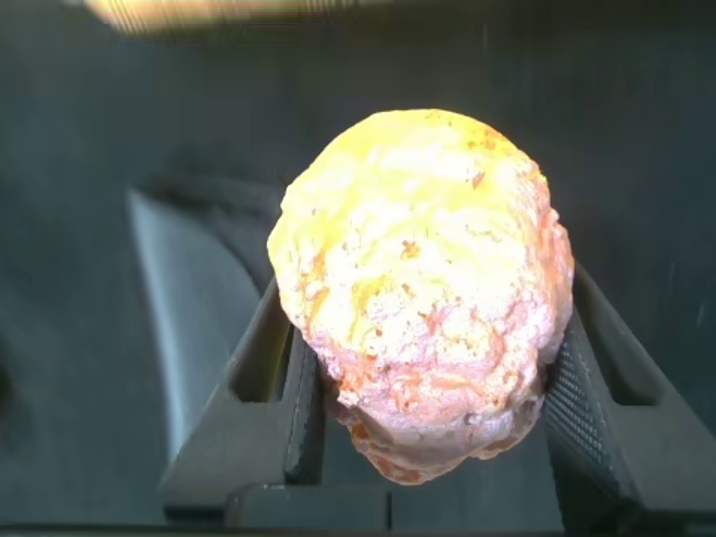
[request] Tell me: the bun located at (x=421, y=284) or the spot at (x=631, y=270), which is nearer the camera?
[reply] The bun located at (x=421, y=284)
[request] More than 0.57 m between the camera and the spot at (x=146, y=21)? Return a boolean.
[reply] False
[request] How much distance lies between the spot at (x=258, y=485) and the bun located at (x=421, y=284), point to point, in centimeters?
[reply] Around 3.6 cm
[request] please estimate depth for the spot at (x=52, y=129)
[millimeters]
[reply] Around 260 mm
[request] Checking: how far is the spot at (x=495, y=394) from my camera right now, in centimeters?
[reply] Around 7.6 cm
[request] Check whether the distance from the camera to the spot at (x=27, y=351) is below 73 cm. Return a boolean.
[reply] True
